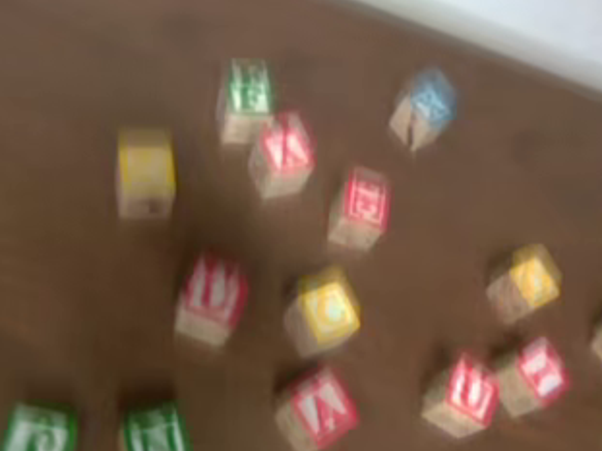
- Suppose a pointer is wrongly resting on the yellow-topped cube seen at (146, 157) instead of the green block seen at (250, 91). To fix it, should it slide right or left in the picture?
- Right
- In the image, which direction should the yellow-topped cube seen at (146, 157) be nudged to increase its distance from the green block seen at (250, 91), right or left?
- Left
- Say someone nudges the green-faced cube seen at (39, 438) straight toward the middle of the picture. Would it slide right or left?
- Right
